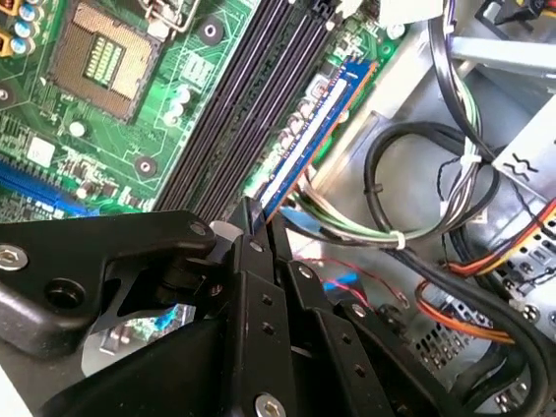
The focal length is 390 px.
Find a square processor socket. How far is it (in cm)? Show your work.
Position in the image: (104, 59)
Endpoints: (82, 98), (122, 22)
Apparent span = sqrt((122 - 82)^2 + (98 - 22)^2) = 86 px
Actual span ≈ 4.1 cm
Depth = focal length * actual span / apparent span = 390 * 4.1 / 86 = 18.6 cm
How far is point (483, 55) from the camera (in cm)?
14.7
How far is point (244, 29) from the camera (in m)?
0.177
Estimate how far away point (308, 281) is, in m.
0.123
